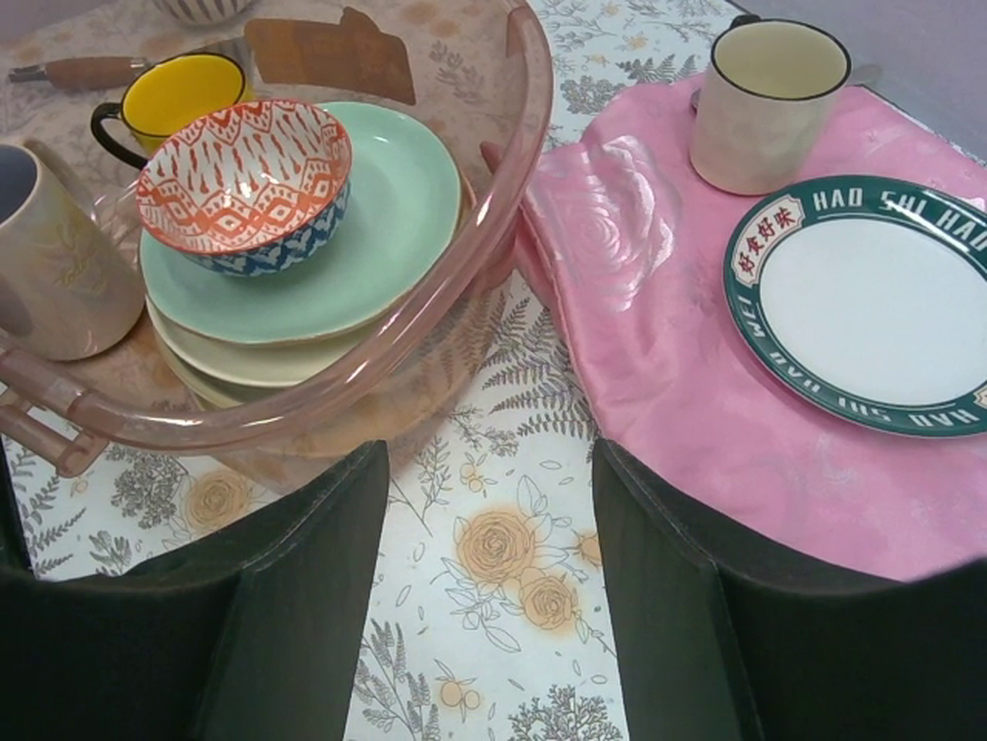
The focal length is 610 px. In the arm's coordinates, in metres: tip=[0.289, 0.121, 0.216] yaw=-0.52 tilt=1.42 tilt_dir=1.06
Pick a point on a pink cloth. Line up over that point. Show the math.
Pink cloth: pixel (622, 250)
Spot straight below the gripper: (513, 610)
Error right in the image ≈ 0.079 m
Error up in the image ≈ 0.233 m
Image right, in the arm's axes = (cos(yaw), sin(yaw)) = (cos(-0.52), sin(-0.52)) = (0.868, -0.497)
Image up, in the arm's axes = (-sin(yaw), cos(yaw)) = (0.497, 0.868)
Move = error right * image right + error up * image up = 0.079 * (0.868, -0.497) + 0.233 * (0.497, 0.868) = (0.184, 0.163) m
New position = tip + move = (0.289, 0.121) + (0.184, 0.163) = (0.473, 0.284) m
Length of the move = sqrt(0.184^2 + 0.163^2) = 0.246 m
Already lined up (within 0.02 m)? 0.246 >= 0.02, so no
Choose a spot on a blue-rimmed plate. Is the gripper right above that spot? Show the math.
Blue-rimmed plate: pixel (855, 274)
Spot straight below the gripper: (513, 610)
Error right in the image ≈ 0.230 m
Error up in the image ≈ 0.206 m
Image right, in the arm's axes = (cos(yaw), sin(yaw)) = (cos(-0.52), sin(-0.52)) = (0.868, -0.497)
Image up, in the arm's axes = (-sin(yaw), cos(yaw)) = (0.497, 0.868)
Move = error right * image right + error up * image up = 0.230 * (0.868, -0.497) + 0.206 * (0.497, 0.868) = (0.302, 0.064) m
New position = tip + move = (0.289, 0.121) + (0.302, 0.064) = (0.591, 0.185) m
Length of the move = sqrt(0.302^2 + 0.064^2) = 0.309 m
Lined up (within 0.02 m)? 0.309 >= 0.02, so no
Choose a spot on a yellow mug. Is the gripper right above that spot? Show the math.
Yellow mug: pixel (190, 85)
Spot straight below the gripper: (513, 610)
Error right in the image ≈ -0.228 m
Error up in the image ≈ 0.342 m
Image right, in the arm's axes = (cos(yaw), sin(yaw)) = (cos(-0.52), sin(-0.52)) = (0.868, -0.497)
Image up, in the arm's axes = (-sin(yaw), cos(yaw)) = (0.497, 0.868)
Move = error right * image right + error up * image up = -0.228 * (0.868, -0.497) + 0.342 * (0.497, 0.868) = (-0.028, 0.410) m
New position = tip + move = (0.289, 0.121) + (-0.028, 0.410) = (0.261, 0.531) m
Length of the move = sqrt((-0.028)^2 + 0.410^2) = 0.411 m
Lined up (within 0.02 m)? 0.411 >= 0.02, so no
